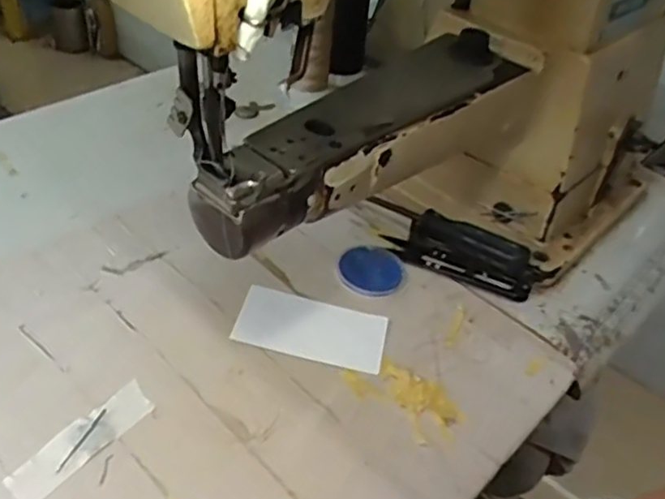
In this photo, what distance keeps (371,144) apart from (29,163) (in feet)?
1.083

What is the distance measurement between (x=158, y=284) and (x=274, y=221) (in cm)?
15.4

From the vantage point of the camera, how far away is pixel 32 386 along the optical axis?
37.1 cm

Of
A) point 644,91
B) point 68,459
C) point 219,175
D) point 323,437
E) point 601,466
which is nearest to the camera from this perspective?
point 219,175

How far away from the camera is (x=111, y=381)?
0.381 meters

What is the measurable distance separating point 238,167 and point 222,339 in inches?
5.83

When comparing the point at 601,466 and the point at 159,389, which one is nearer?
the point at 159,389

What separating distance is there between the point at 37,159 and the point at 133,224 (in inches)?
5.16

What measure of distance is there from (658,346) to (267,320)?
1067 mm

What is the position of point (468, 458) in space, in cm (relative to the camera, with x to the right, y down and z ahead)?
(8.0, 12.4, 38.4)

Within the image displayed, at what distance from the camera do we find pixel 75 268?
43.9cm

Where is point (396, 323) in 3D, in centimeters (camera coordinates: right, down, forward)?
(4.4, 5.1, 44.7)

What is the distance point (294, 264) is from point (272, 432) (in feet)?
0.442

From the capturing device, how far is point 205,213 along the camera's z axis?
32.2 cm

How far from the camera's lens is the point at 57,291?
0.422 m

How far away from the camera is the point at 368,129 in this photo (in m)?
0.345

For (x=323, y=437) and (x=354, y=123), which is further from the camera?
(x=323, y=437)

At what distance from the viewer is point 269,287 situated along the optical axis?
0.454 metres

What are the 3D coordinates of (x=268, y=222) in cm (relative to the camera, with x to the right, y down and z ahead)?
(-3.2, -1.3, 31.7)

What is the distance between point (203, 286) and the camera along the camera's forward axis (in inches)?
17.51

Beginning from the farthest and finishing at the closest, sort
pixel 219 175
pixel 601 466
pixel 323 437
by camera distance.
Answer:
pixel 601 466 > pixel 323 437 > pixel 219 175

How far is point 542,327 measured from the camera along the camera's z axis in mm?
466

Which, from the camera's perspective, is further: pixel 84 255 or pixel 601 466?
pixel 601 466
